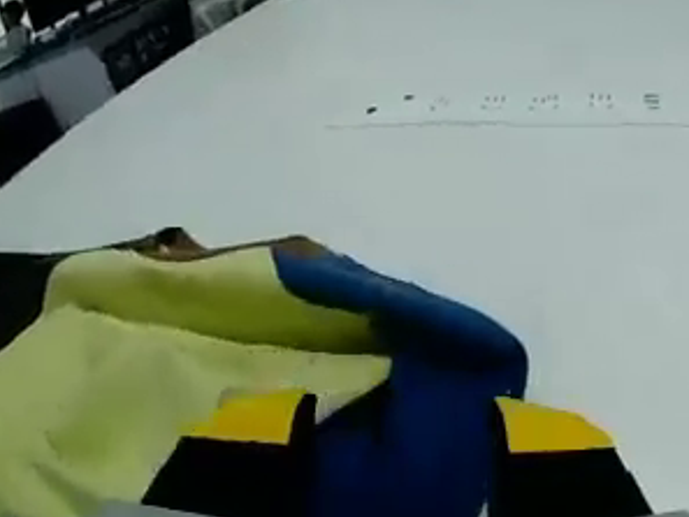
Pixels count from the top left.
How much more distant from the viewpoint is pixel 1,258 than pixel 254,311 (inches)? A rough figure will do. 6 inches
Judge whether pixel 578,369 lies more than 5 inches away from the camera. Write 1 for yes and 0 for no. 1
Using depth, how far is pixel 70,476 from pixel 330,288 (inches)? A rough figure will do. 5 inches
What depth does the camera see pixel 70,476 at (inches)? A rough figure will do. 7 inches
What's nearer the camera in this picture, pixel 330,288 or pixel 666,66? Pixel 330,288
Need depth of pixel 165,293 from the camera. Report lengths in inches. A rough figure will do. 9 inches
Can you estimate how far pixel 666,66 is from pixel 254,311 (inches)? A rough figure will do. 16 inches
